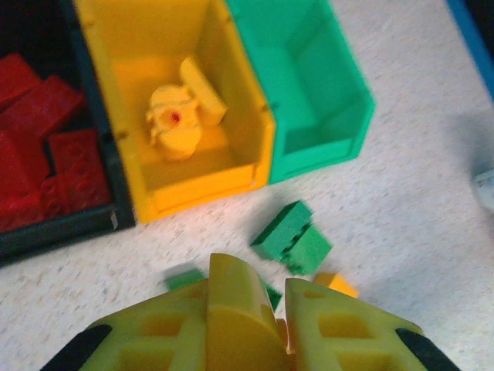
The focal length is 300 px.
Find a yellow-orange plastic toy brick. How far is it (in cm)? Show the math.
Location: (211, 108)
Opposite edges: (188, 57), (217, 124)
Apparent span = √((217 − 188)² + (124 − 57)²) = 73 px
Real span ≈ 6.8 cm
Depth = focal length × real span / apparent span = 300 × 6.8 / 73 = 27.9 cm
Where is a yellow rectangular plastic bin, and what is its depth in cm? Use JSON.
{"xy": [140, 40], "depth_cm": 28.1}
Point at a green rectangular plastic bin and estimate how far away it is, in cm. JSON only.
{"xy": [319, 98], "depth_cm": 35.1}
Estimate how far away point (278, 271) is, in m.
0.30
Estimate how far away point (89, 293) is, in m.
0.24
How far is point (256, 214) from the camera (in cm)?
30.9
